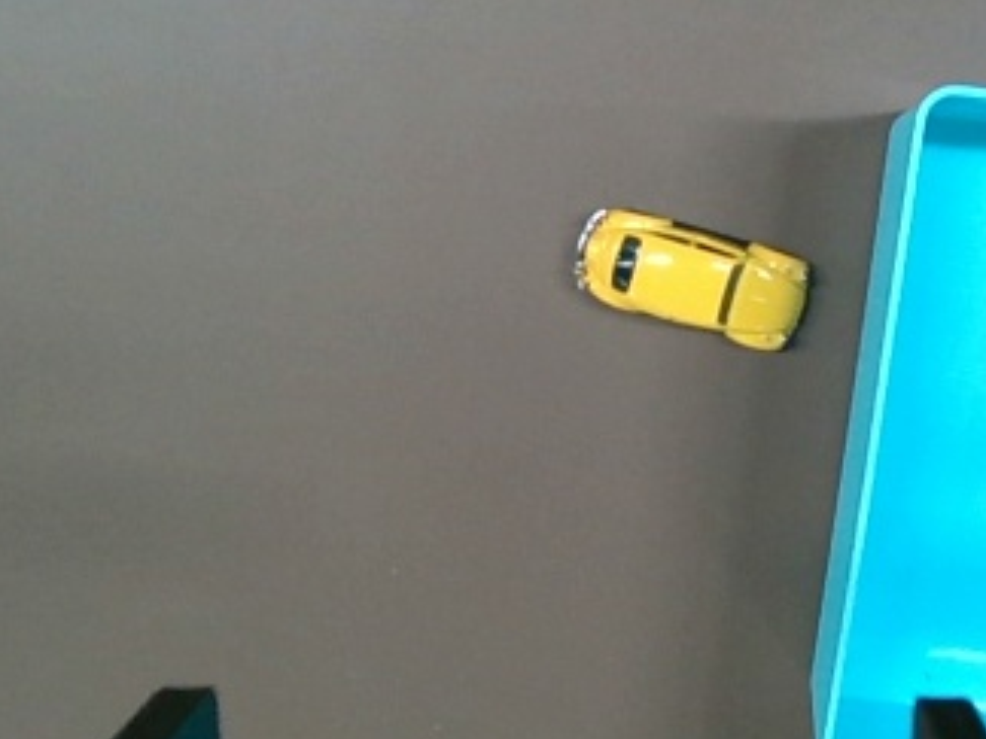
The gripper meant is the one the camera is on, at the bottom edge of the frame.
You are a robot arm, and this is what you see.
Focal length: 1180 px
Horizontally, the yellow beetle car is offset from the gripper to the right.
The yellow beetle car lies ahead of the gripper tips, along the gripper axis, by 381 millimetres.
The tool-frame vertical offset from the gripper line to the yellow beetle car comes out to 26 millimetres up.
